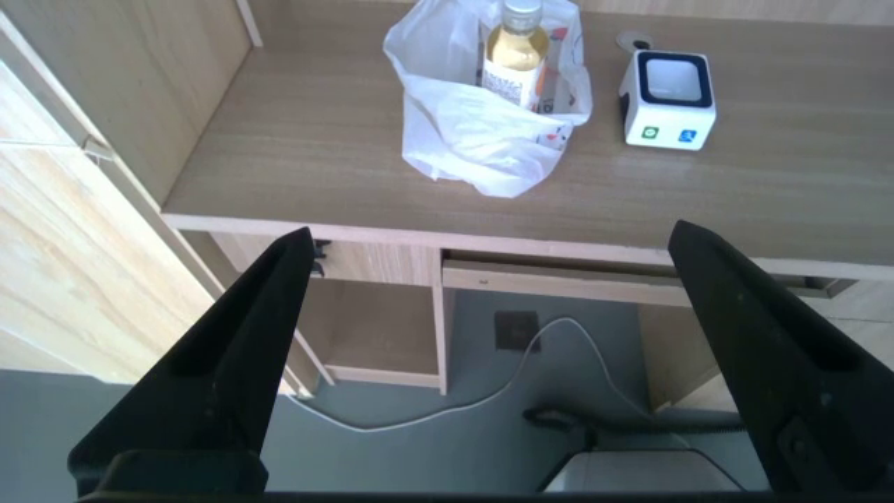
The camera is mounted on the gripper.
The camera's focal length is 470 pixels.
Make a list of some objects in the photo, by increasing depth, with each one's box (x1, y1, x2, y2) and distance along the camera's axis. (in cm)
glass bottle: [482, 0, 549, 112]; 46.6 cm
white plastic bag: [384, 0, 592, 197]; 50.0 cm

